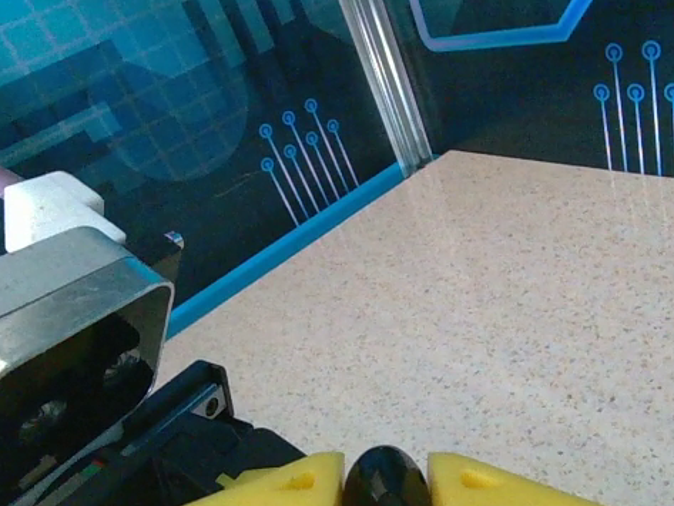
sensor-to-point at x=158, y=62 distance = 65.5 cm
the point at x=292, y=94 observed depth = 74.9 cm
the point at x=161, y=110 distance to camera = 66.9 cm
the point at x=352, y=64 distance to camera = 78.3 cm
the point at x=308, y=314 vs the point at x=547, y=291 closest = The point at x=547, y=291
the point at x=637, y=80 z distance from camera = 50.8 cm
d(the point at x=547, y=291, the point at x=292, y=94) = 44.5 cm
